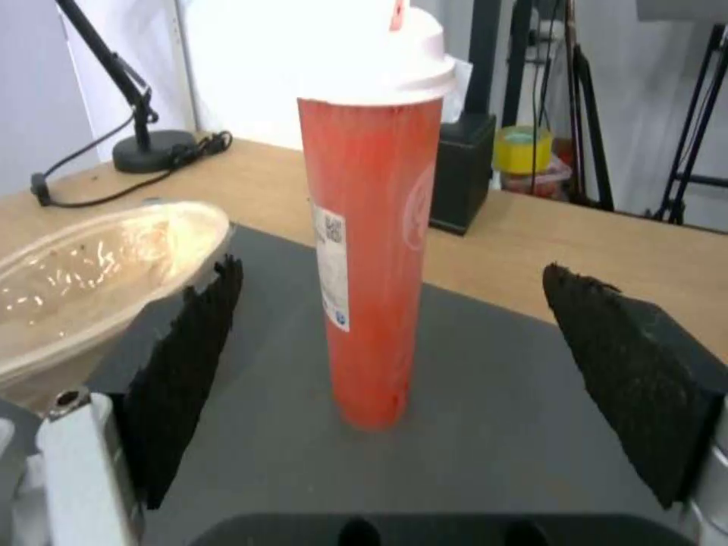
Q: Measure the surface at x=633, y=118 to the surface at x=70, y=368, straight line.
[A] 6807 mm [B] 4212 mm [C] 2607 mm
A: C
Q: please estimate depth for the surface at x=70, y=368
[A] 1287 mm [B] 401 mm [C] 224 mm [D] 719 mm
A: C
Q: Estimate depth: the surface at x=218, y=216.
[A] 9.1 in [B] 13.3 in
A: B
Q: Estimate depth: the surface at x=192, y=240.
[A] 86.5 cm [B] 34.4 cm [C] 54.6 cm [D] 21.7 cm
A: B
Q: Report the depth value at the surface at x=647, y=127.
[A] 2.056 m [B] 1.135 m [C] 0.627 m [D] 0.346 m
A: A
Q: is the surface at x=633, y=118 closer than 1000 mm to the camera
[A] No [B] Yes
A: A
